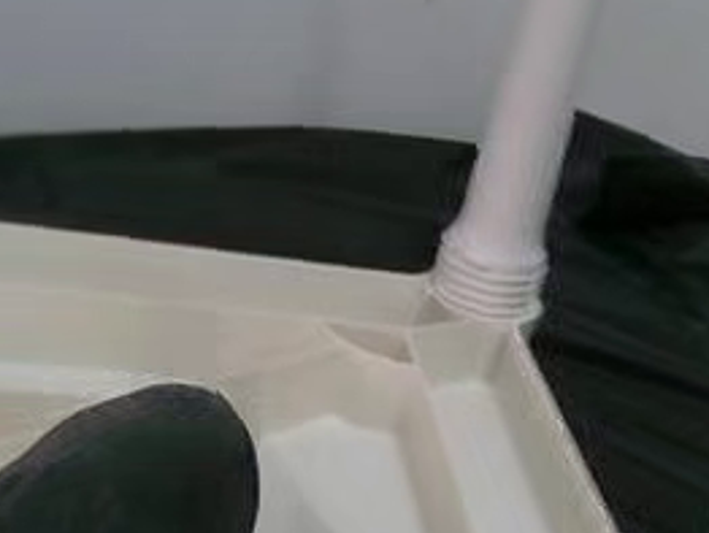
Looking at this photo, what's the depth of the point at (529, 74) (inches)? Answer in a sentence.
The z-distance from the camera to the point at (529, 74) is 17.9 inches.
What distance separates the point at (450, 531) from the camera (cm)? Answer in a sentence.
The distance from the camera to the point at (450, 531) is 38.1 centimeters.
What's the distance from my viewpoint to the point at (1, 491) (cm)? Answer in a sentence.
The camera sees the point at (1, 491) at a depth of 7.6 centimeters.
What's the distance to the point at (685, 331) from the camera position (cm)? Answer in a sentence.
The point at (685, 331) sits 58.7 centimeters from the camera.
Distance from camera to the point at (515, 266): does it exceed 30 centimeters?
yes
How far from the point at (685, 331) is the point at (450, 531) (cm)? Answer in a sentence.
In the real scene, the point at (450, 531) and the point at (685, 331) are separated by 26.0 centimeters, point to point.
